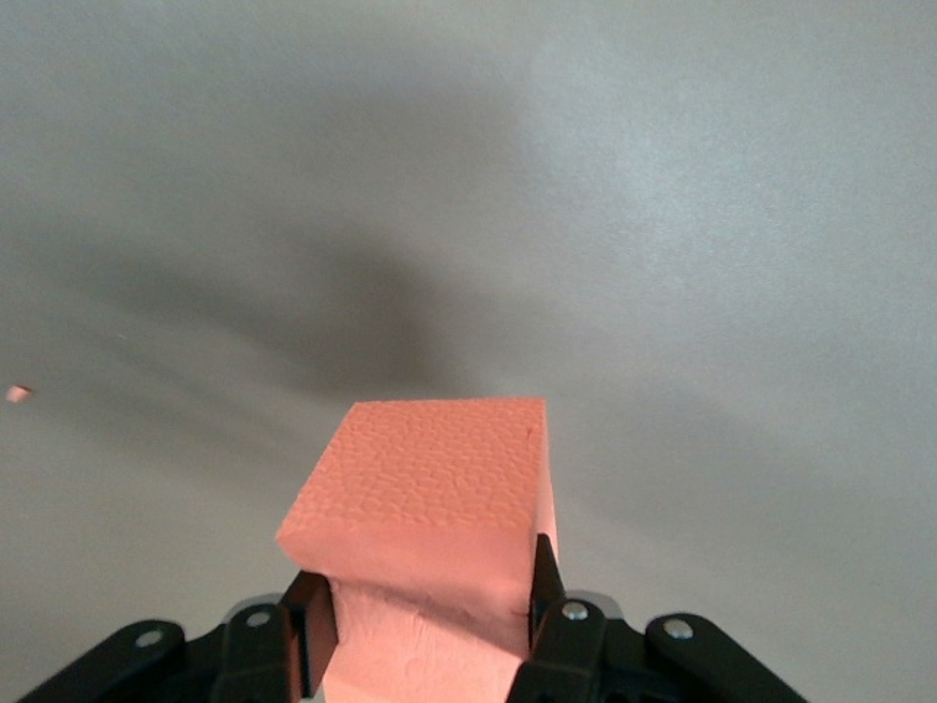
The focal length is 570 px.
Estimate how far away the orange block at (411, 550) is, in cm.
13.0
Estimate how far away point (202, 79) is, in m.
0.253
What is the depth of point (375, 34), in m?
0.242
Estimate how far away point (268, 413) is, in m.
0.312
